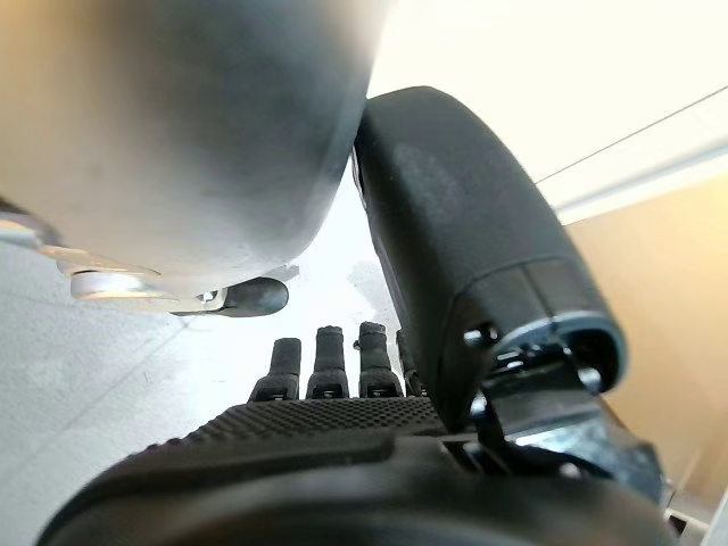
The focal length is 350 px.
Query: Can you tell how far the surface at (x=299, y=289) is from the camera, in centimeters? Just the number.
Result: 69.2
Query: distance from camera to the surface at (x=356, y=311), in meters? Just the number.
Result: 0.732
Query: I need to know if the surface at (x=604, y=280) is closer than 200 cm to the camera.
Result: yep
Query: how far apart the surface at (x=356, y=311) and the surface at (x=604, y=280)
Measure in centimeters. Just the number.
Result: 47.4
